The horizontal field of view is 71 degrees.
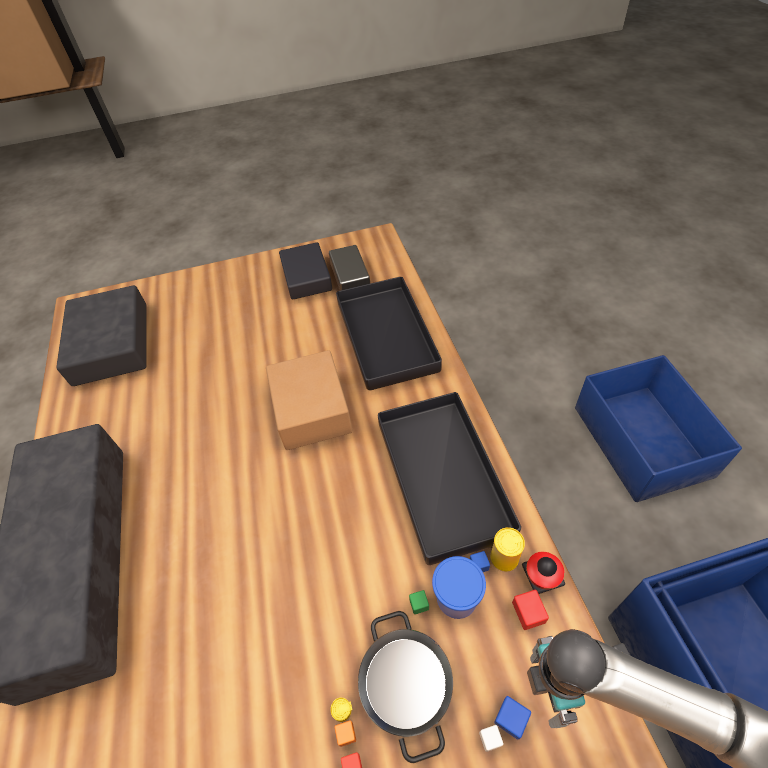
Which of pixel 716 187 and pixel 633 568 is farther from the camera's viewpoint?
pixel 716 187

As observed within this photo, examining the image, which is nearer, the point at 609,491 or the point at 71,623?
the point at 71,623

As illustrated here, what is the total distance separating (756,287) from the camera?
8.969 feet

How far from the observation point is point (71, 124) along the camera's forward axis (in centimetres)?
425.8

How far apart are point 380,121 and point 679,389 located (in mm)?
3064

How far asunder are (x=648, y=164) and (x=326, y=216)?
2134 mm

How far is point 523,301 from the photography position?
2.78 metres

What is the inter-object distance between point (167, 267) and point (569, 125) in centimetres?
297.2

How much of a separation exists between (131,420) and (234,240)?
6.742 ft

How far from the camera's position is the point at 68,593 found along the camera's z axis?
3.414 ft

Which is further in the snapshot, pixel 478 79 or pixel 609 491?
pixel 478 79

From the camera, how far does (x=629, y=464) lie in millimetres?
2018

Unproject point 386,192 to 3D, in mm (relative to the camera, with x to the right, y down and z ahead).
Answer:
(16, -1250, 3487)

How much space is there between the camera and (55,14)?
129.13 inches

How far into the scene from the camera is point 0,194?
3779 mm

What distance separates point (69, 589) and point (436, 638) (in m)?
0.73

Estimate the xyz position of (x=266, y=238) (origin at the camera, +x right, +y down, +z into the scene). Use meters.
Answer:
(-0.717, -0.887, 3.258)

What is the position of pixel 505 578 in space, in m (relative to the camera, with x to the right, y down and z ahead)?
(0.260, 0.416, 1.143)

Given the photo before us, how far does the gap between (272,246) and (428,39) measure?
2676 millimetres

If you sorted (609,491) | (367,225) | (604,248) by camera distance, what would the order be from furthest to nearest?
(367,225)
(604,248)
(609,491)

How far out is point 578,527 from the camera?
200.6cm

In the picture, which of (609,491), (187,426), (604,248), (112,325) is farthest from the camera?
(604,248)

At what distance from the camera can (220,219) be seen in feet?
11.20
